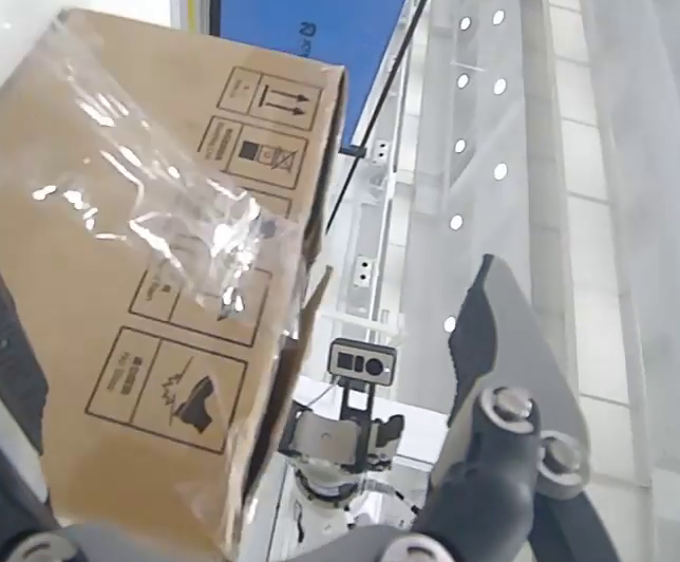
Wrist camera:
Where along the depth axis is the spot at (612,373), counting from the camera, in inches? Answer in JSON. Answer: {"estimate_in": 211.9}
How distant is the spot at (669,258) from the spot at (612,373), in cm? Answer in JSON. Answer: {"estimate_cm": 118.8}
